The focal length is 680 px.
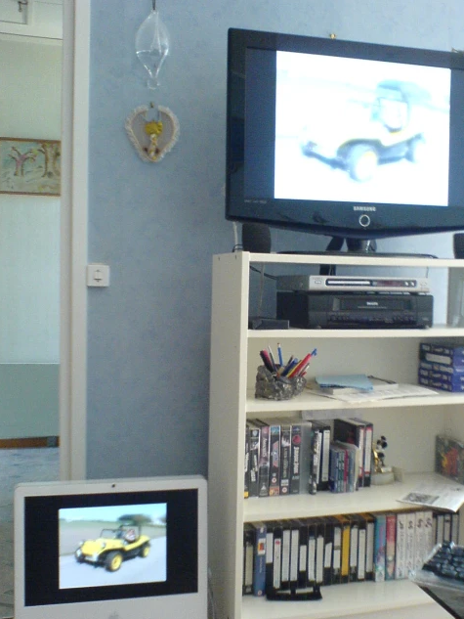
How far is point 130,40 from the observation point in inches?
82.6

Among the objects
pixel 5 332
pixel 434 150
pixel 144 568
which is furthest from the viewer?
pixel 5 332

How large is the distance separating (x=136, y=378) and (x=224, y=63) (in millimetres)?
1041

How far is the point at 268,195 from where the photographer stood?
1.97 m

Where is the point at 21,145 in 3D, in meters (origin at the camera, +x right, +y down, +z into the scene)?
(-1.31, -1.02, 4.28)

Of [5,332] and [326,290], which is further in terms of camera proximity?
[5,332]

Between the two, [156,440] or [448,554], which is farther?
[156,440]

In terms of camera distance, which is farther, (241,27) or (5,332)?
(5,332)

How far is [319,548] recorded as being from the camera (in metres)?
2.02

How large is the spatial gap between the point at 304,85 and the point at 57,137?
2699 mm

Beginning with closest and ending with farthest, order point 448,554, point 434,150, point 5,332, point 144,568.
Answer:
point 448,554 → point 144,568 → point 434,150 → point 5,332

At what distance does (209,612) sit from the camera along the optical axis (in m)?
2.02

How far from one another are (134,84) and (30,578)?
56.8 inches

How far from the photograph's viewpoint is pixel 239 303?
5.91 feet

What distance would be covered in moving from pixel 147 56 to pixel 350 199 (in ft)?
2.47

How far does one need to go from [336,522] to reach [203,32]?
1578 mm

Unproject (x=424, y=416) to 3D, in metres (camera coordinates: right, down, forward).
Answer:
(0.67, 0.37, 2.33)

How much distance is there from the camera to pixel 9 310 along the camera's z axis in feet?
14.0

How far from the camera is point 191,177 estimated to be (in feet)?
7.14

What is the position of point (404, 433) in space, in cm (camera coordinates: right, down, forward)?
(59, 43, 232)

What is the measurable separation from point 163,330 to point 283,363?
41 cm

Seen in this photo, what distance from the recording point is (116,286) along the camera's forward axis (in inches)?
83.2

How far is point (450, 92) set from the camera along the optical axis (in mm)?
2128
